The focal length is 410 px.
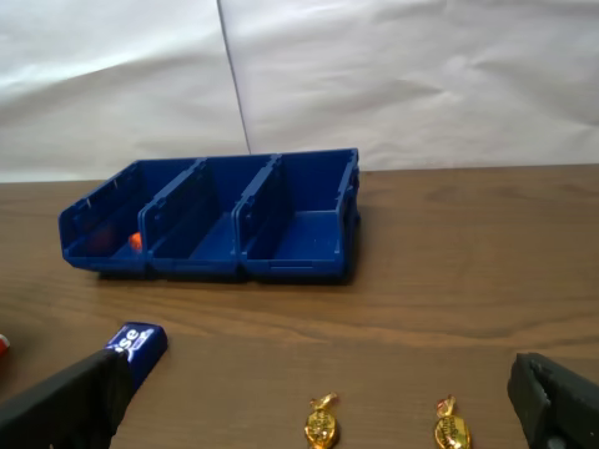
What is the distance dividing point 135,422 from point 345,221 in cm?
23.6

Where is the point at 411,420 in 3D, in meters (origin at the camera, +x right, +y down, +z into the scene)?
(0.073, 0.128, 0.260)

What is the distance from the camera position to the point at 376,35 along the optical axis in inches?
20.15

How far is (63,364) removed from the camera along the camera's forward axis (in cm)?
35.9

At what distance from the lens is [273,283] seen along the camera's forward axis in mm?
409

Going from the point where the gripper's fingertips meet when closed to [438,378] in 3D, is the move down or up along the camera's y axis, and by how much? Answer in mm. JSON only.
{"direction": "down", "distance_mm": 79}

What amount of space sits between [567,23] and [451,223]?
0.887ft

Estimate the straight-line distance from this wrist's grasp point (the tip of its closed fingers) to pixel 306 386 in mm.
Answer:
218

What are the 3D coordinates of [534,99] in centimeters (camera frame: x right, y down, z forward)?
(29.9, -15.9, 50.0)

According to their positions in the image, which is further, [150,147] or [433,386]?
[150,147]

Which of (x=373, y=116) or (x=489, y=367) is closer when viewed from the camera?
(x=489, y=367)

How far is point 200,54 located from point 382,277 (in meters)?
0.412

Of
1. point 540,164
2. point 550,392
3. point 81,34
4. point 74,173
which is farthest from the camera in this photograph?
point 74,173

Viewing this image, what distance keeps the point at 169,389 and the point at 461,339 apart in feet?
0.751

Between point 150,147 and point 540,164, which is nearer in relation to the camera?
point 540,164

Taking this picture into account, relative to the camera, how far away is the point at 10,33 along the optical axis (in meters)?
0.655

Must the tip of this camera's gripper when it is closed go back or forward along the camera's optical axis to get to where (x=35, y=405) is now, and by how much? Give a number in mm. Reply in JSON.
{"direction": "back", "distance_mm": 30}

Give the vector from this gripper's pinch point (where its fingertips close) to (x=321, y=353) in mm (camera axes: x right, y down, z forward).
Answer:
(11, 71, 223)

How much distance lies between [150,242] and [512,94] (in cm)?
46.7

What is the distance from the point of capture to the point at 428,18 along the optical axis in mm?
487

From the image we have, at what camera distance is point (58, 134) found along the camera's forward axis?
0.728 m

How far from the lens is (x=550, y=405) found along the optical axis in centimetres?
8.1

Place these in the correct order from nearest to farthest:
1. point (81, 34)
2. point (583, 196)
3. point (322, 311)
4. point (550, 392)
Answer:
point (550, 392), point (322, 311), point (583, 196), point (81, 34)

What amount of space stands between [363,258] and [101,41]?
0.508 metres

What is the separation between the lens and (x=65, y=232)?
43.8 cm

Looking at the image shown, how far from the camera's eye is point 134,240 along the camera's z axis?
497 mm

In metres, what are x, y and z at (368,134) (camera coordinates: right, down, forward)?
(0.100, -0.129, 0.579)
